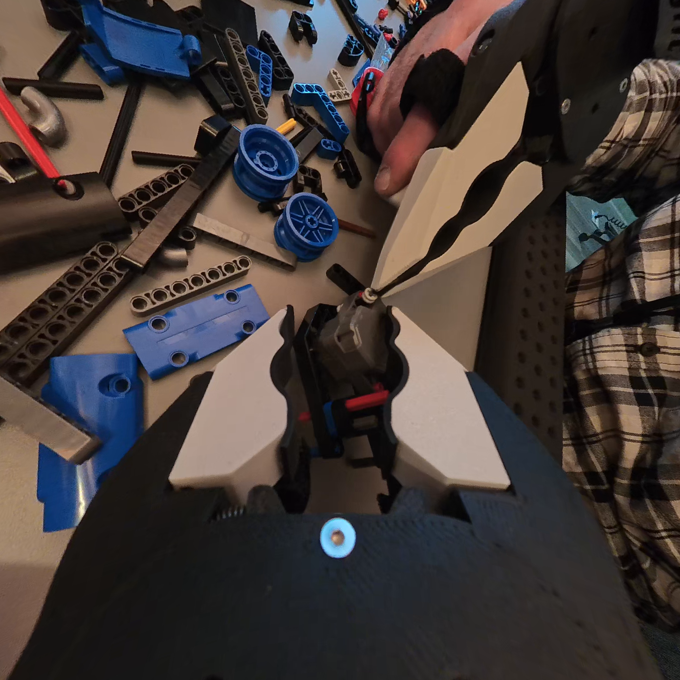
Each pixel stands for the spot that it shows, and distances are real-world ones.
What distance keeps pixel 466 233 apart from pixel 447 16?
0.364 ft

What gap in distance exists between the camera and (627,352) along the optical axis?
23.2 centimetres

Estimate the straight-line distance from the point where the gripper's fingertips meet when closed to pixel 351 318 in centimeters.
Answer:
2.7

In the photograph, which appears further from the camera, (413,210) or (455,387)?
(413,210)

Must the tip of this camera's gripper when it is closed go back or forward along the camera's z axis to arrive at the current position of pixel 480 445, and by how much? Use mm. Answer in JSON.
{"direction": "back", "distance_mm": 83}

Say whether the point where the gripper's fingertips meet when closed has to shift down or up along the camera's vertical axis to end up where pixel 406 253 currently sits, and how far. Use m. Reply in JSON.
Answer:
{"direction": "up", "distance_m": 0.024}

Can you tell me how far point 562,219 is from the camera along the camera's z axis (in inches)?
12.91

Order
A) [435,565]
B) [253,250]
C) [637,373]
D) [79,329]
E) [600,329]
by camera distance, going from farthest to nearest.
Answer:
[600,329] > [637,373] > [253,250] > [79,329] > [435,565]

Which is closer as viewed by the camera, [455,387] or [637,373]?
[455,387]

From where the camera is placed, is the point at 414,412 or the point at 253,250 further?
the point at 253,250

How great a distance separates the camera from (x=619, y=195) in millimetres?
327

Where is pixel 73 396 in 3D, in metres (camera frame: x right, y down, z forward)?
(-0.091, 0.019, 0.097)

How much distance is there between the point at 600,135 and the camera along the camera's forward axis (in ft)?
0.476

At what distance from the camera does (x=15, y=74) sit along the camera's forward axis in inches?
4.52

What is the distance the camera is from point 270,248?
0.149 m

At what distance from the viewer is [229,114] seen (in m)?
0.157

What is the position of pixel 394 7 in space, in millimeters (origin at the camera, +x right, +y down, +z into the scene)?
(51, -313, 269)

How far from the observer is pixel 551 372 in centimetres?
24.6

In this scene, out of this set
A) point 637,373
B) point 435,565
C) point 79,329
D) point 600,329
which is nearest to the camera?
point 435,565

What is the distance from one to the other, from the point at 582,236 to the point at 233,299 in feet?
10.181

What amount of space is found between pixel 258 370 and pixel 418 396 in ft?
0.166

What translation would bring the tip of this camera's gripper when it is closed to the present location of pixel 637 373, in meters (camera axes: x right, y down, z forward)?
(0.237, 0.042, 0.075)

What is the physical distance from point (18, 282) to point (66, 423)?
58 millimetres

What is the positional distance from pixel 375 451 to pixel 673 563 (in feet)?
0.823

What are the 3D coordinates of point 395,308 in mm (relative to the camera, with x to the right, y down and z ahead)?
(25, -14, 129)

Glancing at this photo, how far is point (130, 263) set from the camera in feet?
0.351

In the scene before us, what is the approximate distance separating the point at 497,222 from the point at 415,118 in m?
0.063
